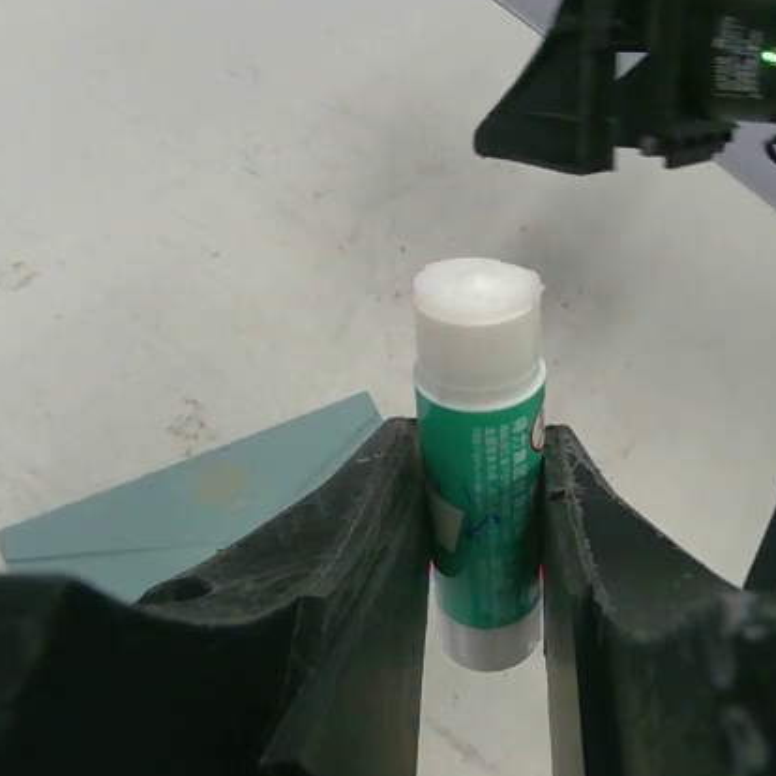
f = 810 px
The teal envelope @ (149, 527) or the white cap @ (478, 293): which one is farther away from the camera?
teal envelope
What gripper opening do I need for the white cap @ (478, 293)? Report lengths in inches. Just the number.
0.7
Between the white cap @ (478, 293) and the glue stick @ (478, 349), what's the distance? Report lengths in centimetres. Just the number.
0.8
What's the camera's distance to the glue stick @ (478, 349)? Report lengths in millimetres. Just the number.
110
